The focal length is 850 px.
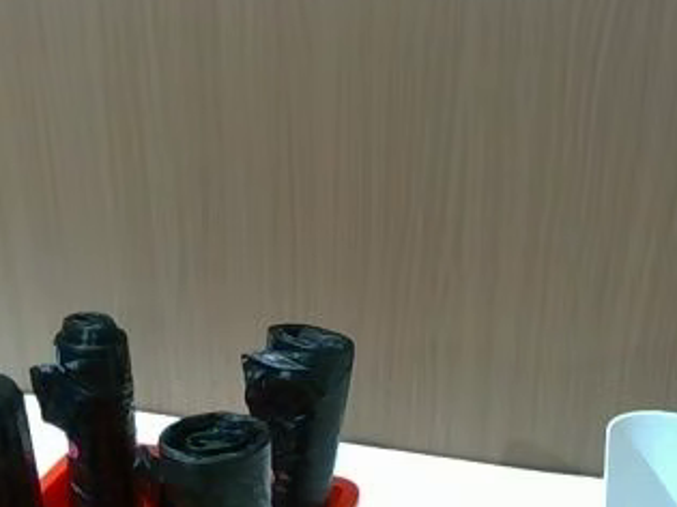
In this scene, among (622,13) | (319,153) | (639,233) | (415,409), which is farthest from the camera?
(415,409)

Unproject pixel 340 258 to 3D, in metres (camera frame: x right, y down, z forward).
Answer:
(0.001, 0.004, 0.607)

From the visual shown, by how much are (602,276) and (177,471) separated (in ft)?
1.138

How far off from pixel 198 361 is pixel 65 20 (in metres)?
0.272

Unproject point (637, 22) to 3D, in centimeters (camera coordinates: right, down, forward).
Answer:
(17.4, -13.4, 51.5)

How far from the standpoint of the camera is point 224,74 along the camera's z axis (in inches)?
23.08

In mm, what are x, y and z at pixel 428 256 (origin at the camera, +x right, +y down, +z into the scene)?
(61, 3, 591)

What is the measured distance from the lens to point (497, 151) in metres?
0.558

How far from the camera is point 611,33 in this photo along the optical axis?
1.707ft

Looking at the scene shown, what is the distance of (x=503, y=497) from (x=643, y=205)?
0.710ft

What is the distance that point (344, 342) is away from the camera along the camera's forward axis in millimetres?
433

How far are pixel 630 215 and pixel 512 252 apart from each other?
77 millimetres

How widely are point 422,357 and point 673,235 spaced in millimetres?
186

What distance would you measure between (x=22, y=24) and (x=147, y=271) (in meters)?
0.201

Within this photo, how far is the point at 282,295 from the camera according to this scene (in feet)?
2.055

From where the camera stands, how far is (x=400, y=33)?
0.550 metres

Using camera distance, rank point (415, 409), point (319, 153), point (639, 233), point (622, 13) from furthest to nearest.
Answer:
point (415, 409) > point (319, 153) > point (639, 233) > point (622, 13)

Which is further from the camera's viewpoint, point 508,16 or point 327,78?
point 327,78

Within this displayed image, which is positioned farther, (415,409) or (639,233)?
(415,409)

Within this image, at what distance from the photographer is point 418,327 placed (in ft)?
1.998

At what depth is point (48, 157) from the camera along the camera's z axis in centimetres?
63.7

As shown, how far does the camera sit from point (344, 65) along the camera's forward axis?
0.565 metres

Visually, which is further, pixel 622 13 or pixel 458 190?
pixel 458 190
